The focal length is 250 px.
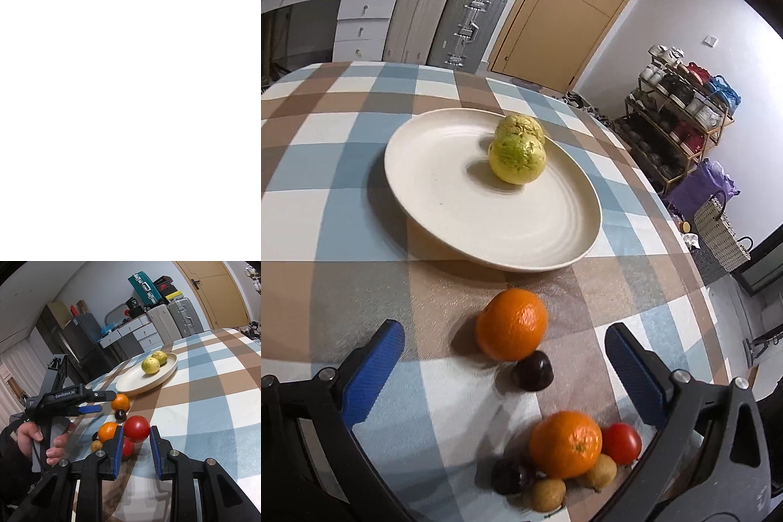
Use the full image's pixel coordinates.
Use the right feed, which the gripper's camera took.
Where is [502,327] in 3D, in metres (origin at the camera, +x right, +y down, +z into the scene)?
(-0.010, 0.032, 0.118)

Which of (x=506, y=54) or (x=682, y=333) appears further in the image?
(x=506, y=54)

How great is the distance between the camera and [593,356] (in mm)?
175

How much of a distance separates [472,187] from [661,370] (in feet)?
0.62

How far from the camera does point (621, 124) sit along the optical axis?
59.29 inches

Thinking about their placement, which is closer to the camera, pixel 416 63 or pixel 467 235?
pixel 467 235

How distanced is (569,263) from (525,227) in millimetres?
56

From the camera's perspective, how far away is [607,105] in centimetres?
188.2

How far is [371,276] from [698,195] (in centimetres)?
149.7

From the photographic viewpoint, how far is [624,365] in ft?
0.31

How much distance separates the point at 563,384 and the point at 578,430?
0.153 ft

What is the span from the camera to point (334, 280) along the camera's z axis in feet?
0.39

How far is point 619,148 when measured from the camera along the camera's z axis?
0.46 meters

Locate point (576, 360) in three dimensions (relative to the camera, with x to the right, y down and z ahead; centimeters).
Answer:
(4.1, 7.2, 16.7)

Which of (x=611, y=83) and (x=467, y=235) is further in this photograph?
(x=611, y=83)

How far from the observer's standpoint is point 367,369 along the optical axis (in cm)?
7.2

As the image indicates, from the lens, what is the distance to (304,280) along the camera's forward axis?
0.11m
